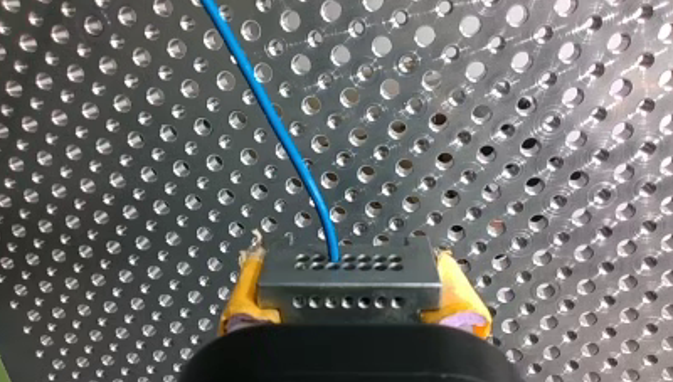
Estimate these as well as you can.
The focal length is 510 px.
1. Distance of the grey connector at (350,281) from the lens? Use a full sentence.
The grey connector at (350,281) sits 114 millimeters from the camera.
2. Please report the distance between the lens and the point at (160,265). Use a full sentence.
The camera is separated from the point at (160,265) by 304 millimeters.
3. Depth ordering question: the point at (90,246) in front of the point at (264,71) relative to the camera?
No
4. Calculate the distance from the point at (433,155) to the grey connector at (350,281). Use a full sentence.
Going straight from the point at (433,155) to the grey connector at (350,281) covers 150 millimeters.
